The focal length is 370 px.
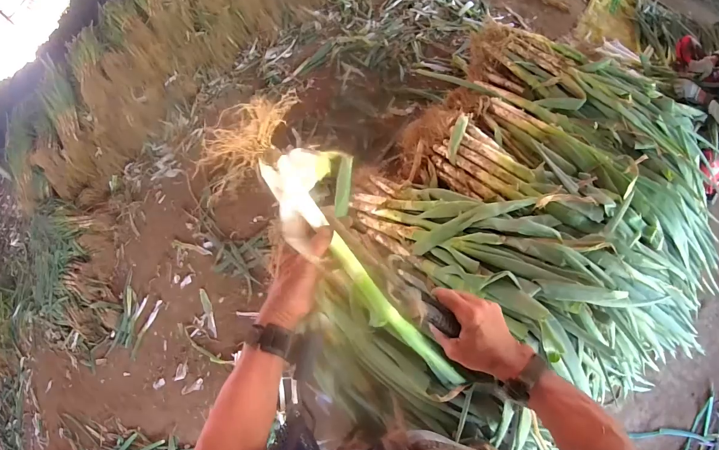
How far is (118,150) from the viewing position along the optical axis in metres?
2.204

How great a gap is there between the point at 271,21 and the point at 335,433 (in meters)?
2.563

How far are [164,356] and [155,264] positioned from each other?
544 mm

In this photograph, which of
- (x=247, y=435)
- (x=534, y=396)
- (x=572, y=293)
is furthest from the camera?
(x=572, y=293)

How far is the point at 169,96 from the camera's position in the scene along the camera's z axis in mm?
2277

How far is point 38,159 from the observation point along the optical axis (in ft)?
6.338

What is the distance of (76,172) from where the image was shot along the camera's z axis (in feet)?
6.725

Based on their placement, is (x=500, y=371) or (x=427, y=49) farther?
(x=427, y=49)

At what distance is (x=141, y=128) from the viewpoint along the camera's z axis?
229.0 cm

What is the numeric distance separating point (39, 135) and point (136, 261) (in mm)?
1379

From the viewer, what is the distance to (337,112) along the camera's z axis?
1.889 metres

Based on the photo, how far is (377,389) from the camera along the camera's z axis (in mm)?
790

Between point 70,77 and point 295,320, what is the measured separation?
2.657 meters

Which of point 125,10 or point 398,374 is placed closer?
point 398,374

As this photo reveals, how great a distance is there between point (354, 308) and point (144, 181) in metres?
2.053

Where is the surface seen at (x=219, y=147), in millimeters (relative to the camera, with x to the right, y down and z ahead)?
(-153, -87, 382)

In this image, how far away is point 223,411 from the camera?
1.185ft

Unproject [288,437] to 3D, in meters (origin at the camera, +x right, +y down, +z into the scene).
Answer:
(-0.086, 0.265, 0.403)

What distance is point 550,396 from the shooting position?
0.375 meters

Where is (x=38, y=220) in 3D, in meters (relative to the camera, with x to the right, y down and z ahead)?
(-2.432, -0.061, 2.035)

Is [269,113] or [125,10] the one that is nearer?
[269,113]

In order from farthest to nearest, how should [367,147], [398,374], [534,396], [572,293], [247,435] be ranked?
[367,147], [398,374], [572,293], [534,396], [247,435]

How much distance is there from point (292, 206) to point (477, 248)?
41.6cm
